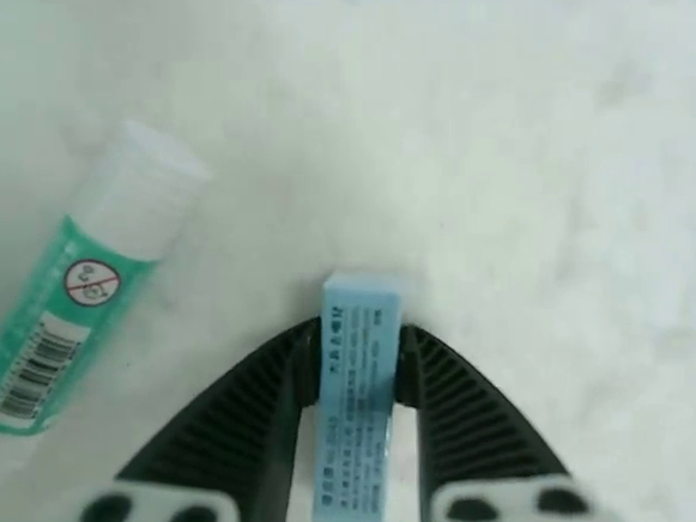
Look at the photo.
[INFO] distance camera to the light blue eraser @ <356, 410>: 120 millimetres
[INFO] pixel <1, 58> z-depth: 115 millimetres
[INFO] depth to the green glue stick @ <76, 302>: 105 millimetres
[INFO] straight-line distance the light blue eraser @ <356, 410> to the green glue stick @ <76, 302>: 61 millimetres
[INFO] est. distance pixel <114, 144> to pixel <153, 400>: 59 millimetres
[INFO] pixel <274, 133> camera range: 113 millimetres
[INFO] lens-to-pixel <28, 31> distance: 113 millimetres
